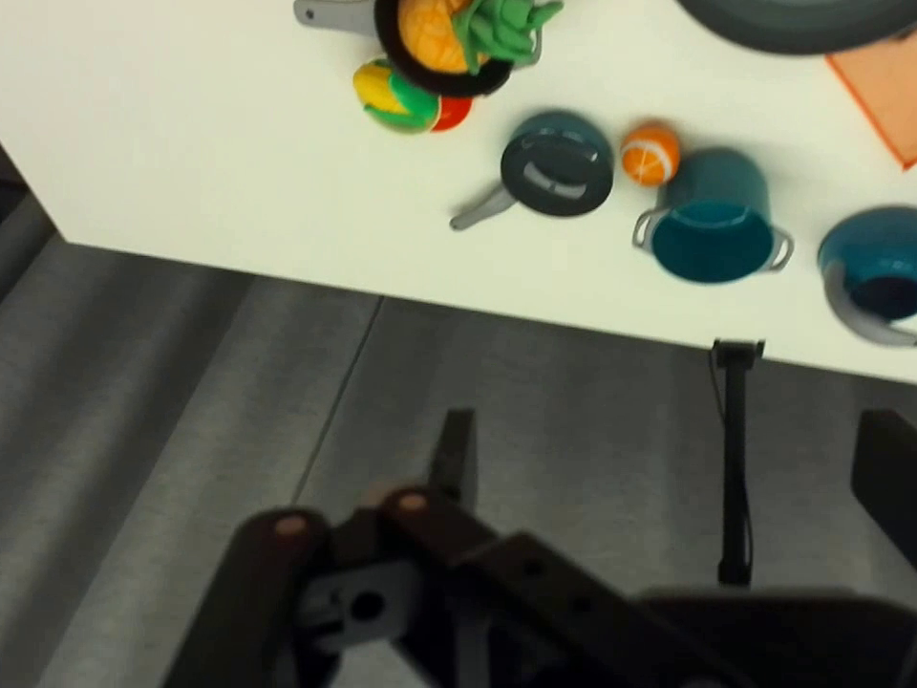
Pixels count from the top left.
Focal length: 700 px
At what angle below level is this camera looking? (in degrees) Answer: approx. 34°
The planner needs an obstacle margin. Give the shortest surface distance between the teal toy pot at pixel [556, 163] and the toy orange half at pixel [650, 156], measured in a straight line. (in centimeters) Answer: approx. 1.2 cm
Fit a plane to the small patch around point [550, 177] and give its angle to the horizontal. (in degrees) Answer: approx. 5°
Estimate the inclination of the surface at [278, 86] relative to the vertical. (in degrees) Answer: approx. 90°
